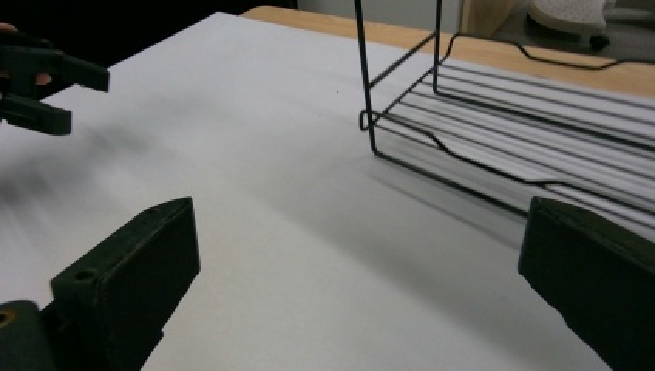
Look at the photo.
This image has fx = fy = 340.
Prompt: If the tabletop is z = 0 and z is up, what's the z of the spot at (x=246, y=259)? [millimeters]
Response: Approximately 0 millimeters.

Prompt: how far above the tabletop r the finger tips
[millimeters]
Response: Approximately 111 millimeters.

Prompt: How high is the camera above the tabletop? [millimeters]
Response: Approximately 198 millimeters.

